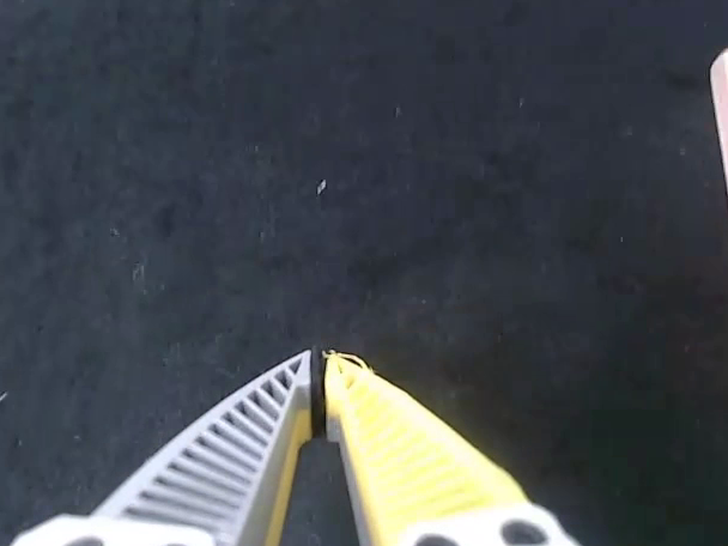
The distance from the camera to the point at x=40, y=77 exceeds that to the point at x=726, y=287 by 37 millimeters.
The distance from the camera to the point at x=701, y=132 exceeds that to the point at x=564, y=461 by 34 millimeters.
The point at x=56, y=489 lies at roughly 153 millimeters from the camera.
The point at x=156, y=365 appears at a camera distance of 163 millimeters.
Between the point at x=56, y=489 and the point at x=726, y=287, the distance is 204 millimeters.
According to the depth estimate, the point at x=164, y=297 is 170 millimeters from the camera.
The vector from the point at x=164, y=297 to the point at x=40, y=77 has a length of 108 millimeters.
